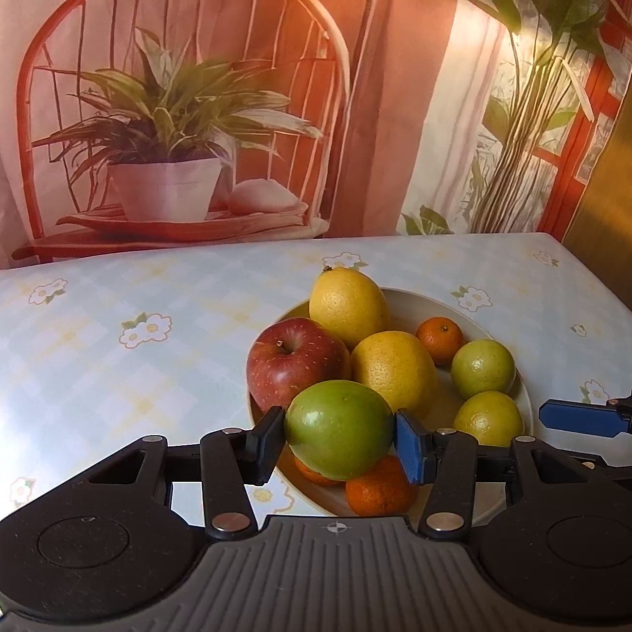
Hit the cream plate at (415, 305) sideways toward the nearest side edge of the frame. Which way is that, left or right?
Right.
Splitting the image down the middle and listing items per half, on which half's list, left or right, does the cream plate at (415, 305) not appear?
Left.
